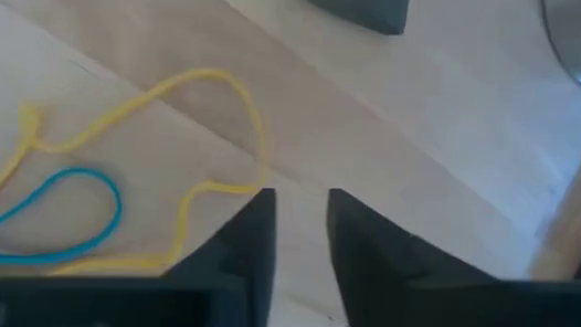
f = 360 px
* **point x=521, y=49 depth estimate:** 20.7 centimeters
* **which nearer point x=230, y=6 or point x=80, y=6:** point x=80, y=6
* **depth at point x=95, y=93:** 12.4 centimeters
